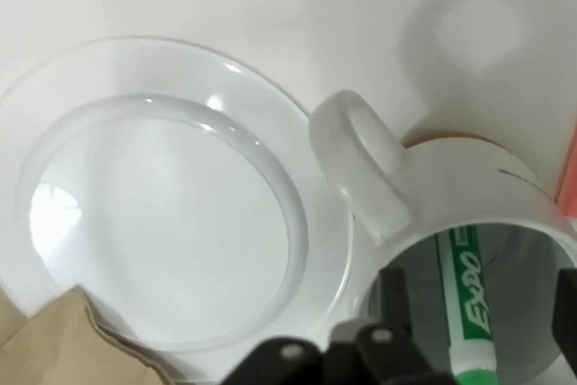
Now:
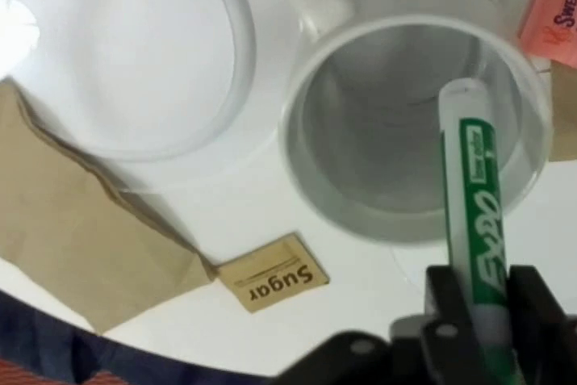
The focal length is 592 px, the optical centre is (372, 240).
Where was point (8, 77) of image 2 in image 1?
[78, 285]
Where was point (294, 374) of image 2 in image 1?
on the gripper
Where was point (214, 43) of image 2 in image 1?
[268, 237]
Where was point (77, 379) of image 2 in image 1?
out of view
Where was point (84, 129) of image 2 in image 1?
[145, 326]
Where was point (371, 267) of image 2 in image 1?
out of view
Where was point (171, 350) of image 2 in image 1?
out of view
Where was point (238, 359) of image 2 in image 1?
out of view
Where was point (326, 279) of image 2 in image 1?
out of view
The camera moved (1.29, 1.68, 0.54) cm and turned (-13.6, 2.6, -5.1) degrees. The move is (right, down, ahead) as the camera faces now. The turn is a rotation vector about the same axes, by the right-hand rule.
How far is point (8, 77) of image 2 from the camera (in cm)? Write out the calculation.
Same point in image 1: (78, 285)
Lens distortion: small
Corrected for the turn = (78, 285) rotated by (13.6, -2.6, 5.1) degrees = (42, 114)
Parallax in y = 114 - 77 = 37 px
Pixels from centre = 114 - 240 = -126 px
Depth = (focal length * move down - pixels from centre * move ahead) / parallax = (592 * 1.68 - (-126) * 0.54) / 37 = (994.56 - (-68.04)) / 37 = 1062.6 / 37 = 28.7 cm
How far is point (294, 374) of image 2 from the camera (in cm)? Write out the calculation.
Same point in image 1: it moves with the camera, so can't triangulate
Depth by eye ~ 11.1 cm
